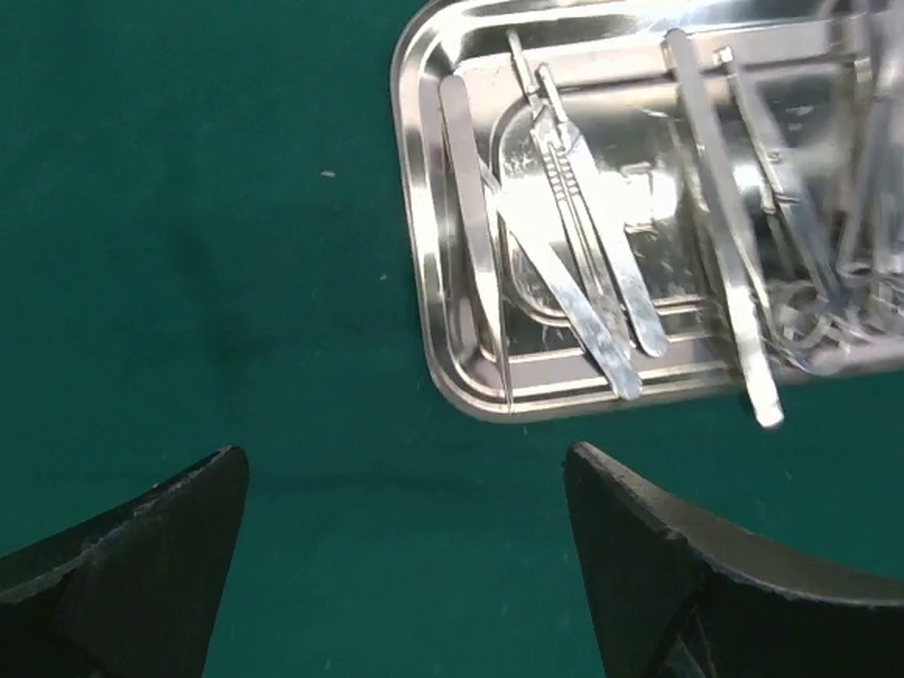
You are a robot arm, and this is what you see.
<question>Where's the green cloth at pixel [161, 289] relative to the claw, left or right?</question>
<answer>Relative to my fingers, the green cloth at pixel [161, 289] is on my left.</answer>
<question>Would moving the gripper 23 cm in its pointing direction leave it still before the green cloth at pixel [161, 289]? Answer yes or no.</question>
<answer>No.</answer>
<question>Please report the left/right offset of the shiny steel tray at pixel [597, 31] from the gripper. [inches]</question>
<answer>The horizontal offset in the image from the tool tip to the shiny steel tray at pixel [597, 31] is 2.8 in to the right.</answer>
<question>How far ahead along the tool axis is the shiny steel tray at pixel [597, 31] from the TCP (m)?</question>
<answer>In the pointing direction, the distance still to close between the jaws and the shiny steel tray at pixel [597, 31] is 0.166 m.</answer>
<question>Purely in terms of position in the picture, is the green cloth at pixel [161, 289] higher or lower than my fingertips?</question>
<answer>In the picture, the green cloth at pixel [161, 289] appears higher than the fingertips.</answer>
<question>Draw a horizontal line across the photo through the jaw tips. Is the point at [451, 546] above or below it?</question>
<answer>In the photo, the point at [451, 546] is below the jaw tips.</answer>
